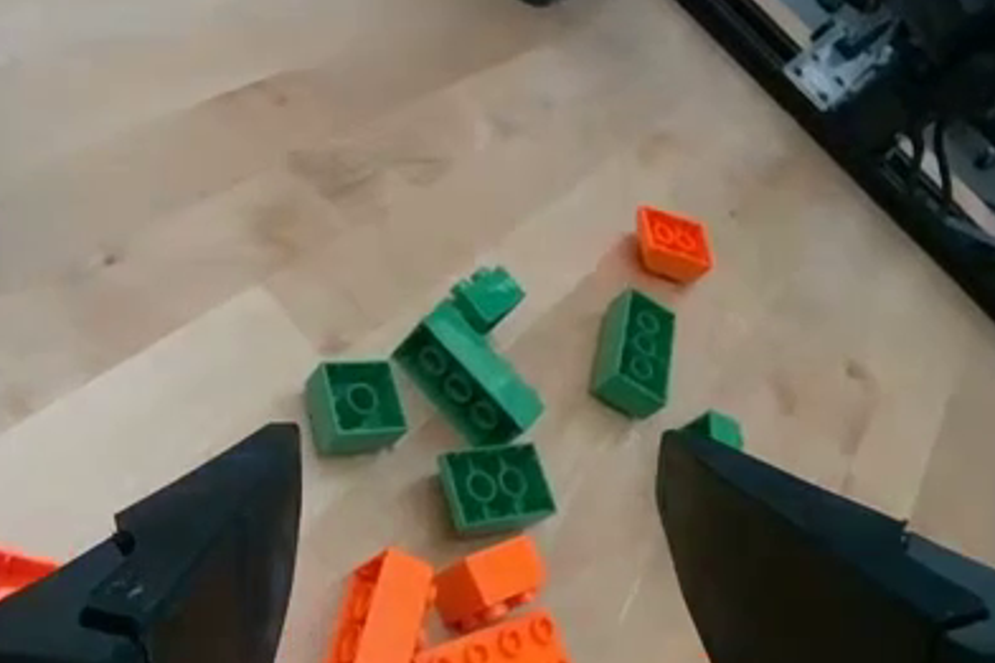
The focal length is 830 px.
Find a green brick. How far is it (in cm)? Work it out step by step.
Pixel: (638, 323)
Edges: (597, 348), (668, 358)
Span in the image = sqrt((668 - 597)**2 + (358 - 348)**2) = 72 px
True span ~ 3.9 cm
Distance = focal length * true span / span in the image = 830 * 3.9 / 72 = 45.0 cm
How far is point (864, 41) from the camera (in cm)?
73.0
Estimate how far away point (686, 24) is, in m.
0.705
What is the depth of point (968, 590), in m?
0.063
